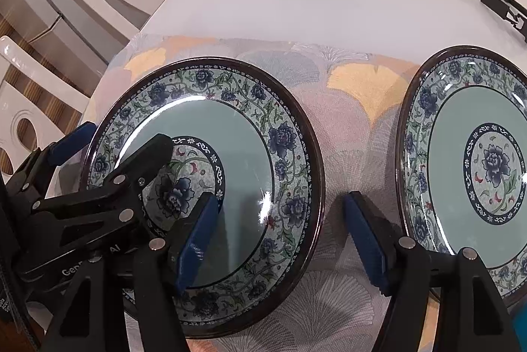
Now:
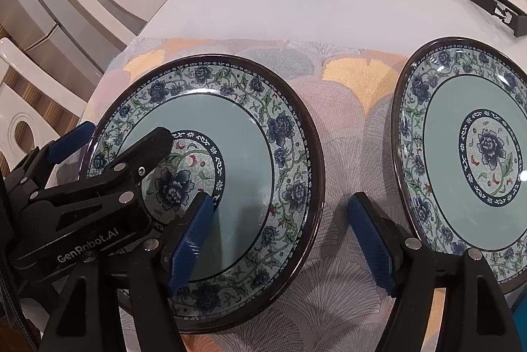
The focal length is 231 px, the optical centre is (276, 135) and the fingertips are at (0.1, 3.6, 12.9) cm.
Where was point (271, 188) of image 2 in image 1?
[270, 201]
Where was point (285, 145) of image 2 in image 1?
[286, 158]
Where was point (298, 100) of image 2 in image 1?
[300, 111]
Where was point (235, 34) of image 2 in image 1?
[240, 33]
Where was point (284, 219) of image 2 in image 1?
[282, 233]
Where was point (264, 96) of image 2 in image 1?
[265, 104]
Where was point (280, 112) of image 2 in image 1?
[282, 122]
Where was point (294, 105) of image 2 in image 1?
[295, 116]
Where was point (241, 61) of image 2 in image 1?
[242, 66]
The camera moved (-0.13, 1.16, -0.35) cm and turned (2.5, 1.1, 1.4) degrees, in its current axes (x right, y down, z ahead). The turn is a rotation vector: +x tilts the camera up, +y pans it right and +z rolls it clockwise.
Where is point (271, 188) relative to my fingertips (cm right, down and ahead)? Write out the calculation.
Same point in image 1: (270, 201)
Lens distortion: small
Without the rotation = (270, 201) rotated by (-2.5, -1.1, -1.4) degrees = (267, 212)
Disparity in y = 212 - 188 = 24 px
Pixels from centre = 212 - 135 = 77 px
Depth = (focal length * move down - pixels from centre * move ahead) / disparity = (231 * 1.16 - 77 * (-0.35)) / 24 = (267.96 - (-26.95)) / 24 = 294.91 / 24 = 12.3 cm
Right of the camera = (x - centre x) * depth / focal length = (271 - 276) * 12.3 / 231 = -0.3 cm
Down from the camera = (y - centre y) * depth / focal length = (188 - 135) * 12.3 / 231 = 2.8 cm
From the fingertips = (right, down, depth) - fingertips = (-0.3, 2.8, 12.3) - (0.1, 3.6, 12.9) = (-0.4, -0.8, -0.6) cm
Would the fingertips close on that exact spot? yes
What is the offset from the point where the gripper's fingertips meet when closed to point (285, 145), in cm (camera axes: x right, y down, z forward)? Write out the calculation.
Same point in image 1: (286, 158)
Lens distortion: small
Without the rotation = (286, 158) rotated by (-2.5, -1.1, -1.4) degrees = (282, 168)
Disparity in y = 168 - 145 = 23 px
Pixels from centre = 168 - 135 = 33 px
Depth = (focal length * move down - pixels from centre * move ahead) / disparity = (231 * 1.16 - 33 * (-0.35)) / 23 = (267.96 - (-11.55)) / 23 = 279.51 / 23 = 12.2 cm
Right of the camera = (x - centre x) * depth / focal length = (285 - 276) * 12.2 / 231 = 0.5 cm
Down from the camera = (y - centre y) * depth / focal length = (145 - 135) * 12.2 / 231 = 0.5 cm
From the fingertips = (right, down, depth) - fingertips = (0.5, 0.5, 12.2) - (0.1, 3.6, 12.9) = (0.4, -3.1, -0.7) cm
Would the fingertips close on that exact spot? no
